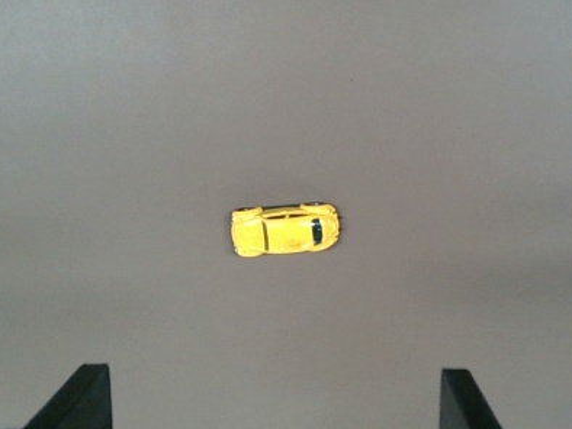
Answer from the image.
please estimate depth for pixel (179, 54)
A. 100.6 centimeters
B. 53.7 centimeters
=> B.
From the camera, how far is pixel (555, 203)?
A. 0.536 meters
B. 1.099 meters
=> A.
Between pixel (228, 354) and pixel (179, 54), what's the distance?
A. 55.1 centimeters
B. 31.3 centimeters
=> B.
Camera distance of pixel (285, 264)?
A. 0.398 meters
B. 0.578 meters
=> B.
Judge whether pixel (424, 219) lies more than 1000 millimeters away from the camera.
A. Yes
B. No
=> B.
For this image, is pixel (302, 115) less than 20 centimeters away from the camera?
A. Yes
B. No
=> B.
